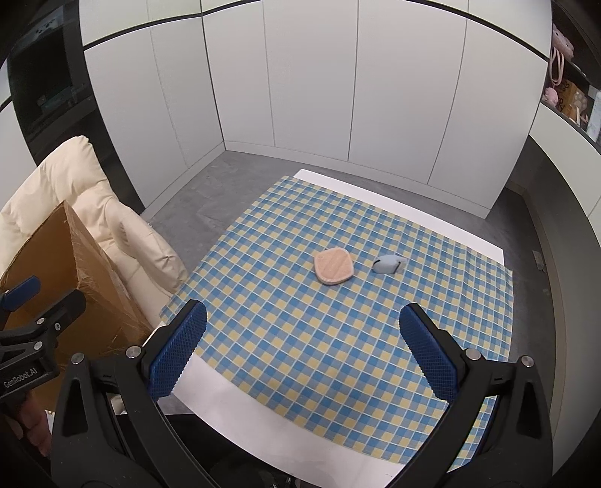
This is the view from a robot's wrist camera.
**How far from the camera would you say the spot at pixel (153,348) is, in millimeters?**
Around 64 mm

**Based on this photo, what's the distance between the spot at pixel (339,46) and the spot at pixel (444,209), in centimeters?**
Around 102.1 cm

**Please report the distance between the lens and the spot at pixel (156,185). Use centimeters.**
Around 111.0 cm

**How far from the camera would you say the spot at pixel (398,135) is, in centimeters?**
Around 100.1 cm

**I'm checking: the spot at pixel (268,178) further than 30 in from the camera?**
Yes

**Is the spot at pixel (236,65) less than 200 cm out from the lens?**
Yes

